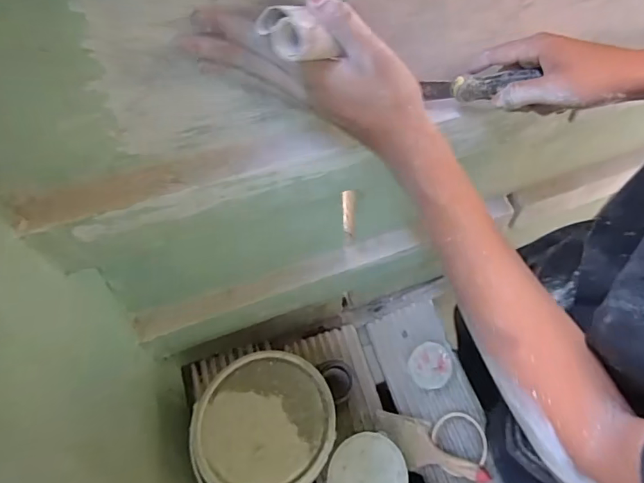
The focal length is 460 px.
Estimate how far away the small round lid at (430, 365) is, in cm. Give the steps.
Opposite edges: (430, 340), (430, 391)
Actual size ~ 8.8 cm
Size in pixels = 391 - 340 = 51 px
Depth = focal length * actual size / size in pixels = 460 * 8.8 / 51 = 79.4 cm
